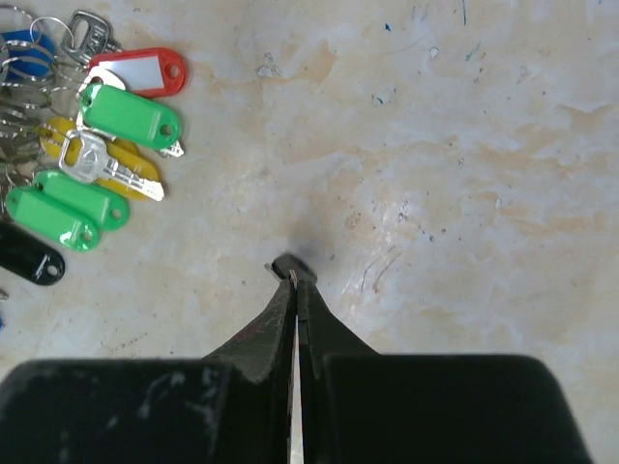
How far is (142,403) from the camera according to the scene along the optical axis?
0.102 feet

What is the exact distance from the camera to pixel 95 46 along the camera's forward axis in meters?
0.184

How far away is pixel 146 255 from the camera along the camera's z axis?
0.672ft

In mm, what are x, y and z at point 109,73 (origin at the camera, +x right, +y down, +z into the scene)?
(-97, -79, 183)

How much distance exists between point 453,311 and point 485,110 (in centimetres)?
10.9

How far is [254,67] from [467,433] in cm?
19.0

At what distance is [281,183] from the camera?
7.80 inches

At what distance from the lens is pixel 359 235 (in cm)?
20.4

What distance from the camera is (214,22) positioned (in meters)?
0.183

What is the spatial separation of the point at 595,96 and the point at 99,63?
0.249 meters

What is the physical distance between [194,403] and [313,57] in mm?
186

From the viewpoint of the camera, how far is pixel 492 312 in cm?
21.4

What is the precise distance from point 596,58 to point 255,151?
0.582 feet

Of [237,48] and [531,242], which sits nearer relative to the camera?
[237,48]

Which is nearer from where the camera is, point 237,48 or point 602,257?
point 237,48

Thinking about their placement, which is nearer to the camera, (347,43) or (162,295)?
(347,43)

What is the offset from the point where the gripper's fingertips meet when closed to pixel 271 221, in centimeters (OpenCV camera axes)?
(-1.7, -2.7, 5.3)

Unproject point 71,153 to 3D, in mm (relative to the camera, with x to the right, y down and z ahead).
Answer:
(-119, -41, 188)

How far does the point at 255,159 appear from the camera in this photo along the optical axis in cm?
19.6

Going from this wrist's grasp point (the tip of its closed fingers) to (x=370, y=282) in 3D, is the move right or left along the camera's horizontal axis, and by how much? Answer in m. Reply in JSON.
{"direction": "right", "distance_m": 0.038}

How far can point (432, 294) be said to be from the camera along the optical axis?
211 millimetres

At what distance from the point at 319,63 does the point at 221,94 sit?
0.169ft

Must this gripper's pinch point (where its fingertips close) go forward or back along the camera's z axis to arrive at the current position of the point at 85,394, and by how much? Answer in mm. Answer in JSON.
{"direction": "back", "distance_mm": 118}

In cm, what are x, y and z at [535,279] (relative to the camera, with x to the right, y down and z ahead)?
(12.6, 2.5, 21.0)

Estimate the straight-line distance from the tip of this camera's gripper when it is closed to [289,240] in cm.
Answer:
5.8
